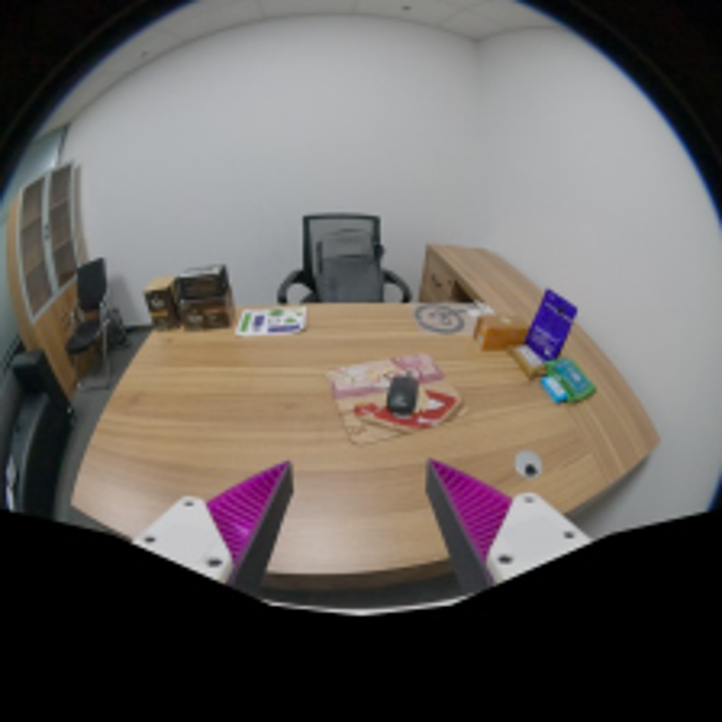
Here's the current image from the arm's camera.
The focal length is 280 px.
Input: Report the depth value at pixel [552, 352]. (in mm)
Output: Around 687 mm.
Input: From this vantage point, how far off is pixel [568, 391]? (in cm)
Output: It's roughly 58.6 cm from the lens.
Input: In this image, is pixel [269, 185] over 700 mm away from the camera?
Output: yes
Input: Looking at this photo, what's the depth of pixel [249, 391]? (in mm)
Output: Estimated at 565 mm.
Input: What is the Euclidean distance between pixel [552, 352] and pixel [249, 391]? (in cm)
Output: They're about 81.0 cm apart.
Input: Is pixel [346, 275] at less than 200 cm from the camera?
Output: yes
